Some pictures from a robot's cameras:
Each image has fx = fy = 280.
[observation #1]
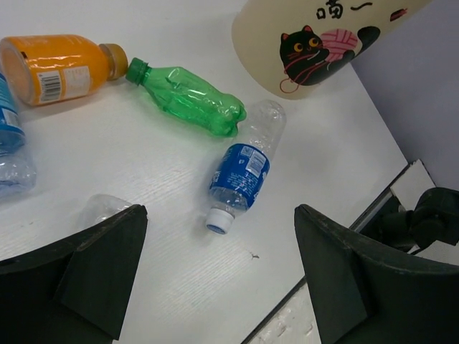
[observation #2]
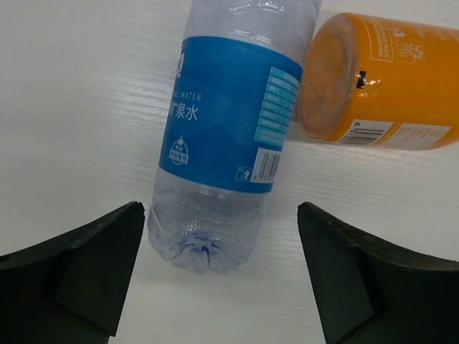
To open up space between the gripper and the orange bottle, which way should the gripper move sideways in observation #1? Right
